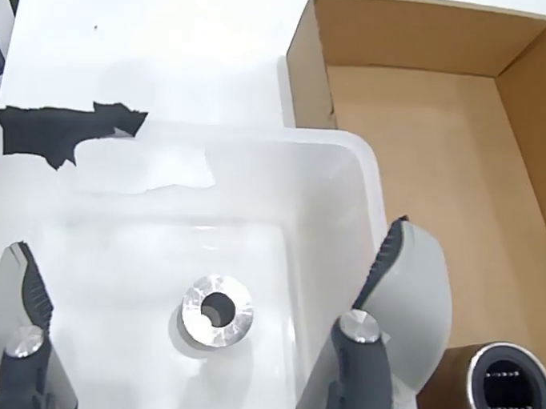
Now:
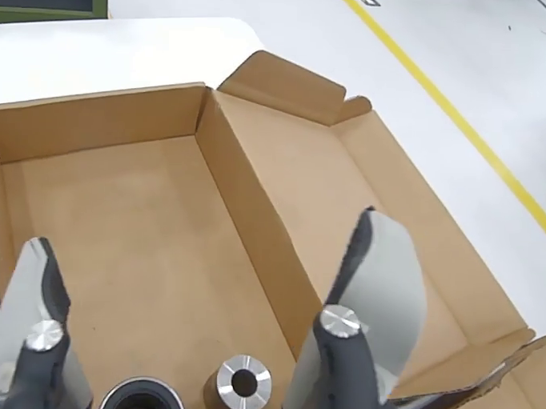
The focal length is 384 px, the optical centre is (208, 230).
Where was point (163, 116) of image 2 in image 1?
[482, 46]
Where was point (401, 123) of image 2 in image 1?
out of view
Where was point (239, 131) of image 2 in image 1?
out of view
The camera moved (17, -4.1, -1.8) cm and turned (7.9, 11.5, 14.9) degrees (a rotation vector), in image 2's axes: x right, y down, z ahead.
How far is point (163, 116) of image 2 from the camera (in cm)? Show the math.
Match in image 1: (482, 46)
Lens distortion: too large to triangulate
Depth by eye ≈ 38.7 cm
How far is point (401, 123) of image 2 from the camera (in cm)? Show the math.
Match in image 1: out of view, so can't triangulate
Depth by eye ≈ 145.9 cm
